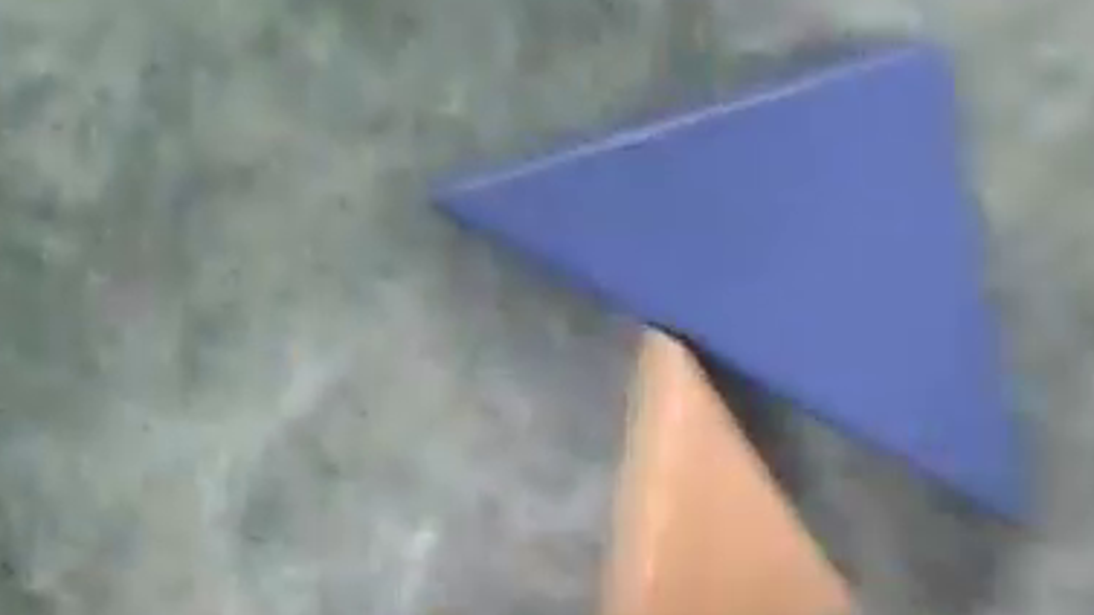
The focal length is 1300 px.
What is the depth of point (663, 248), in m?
0.118
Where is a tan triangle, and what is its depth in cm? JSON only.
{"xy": [726, 596], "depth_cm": 12.6}
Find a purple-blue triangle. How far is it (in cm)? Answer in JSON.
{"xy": [790, 227], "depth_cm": 11.8}
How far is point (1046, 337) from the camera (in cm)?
13.0
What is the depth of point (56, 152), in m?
0.121
